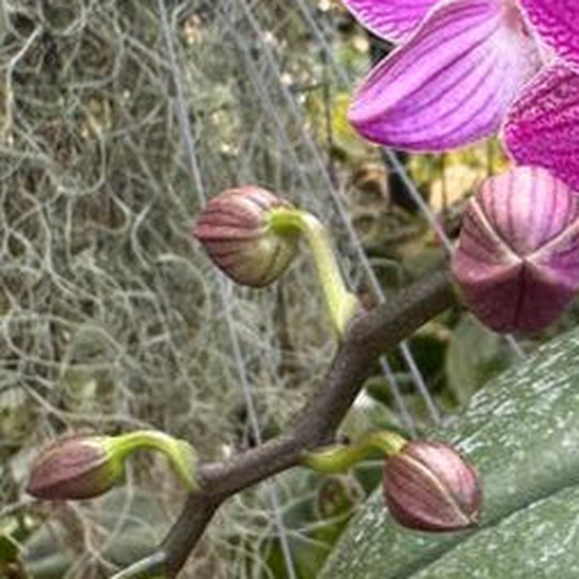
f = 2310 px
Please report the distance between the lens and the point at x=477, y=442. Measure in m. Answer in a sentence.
That's 0.391 metres.
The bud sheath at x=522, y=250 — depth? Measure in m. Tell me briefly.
Approximately 0.312 metres.
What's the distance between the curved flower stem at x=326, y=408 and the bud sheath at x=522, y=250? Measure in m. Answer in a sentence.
They're about 0.050 metres apart.
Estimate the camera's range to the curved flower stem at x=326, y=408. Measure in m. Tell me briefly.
Roughly 0.342 metres.
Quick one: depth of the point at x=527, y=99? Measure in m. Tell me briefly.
0.348 metres from the camera.
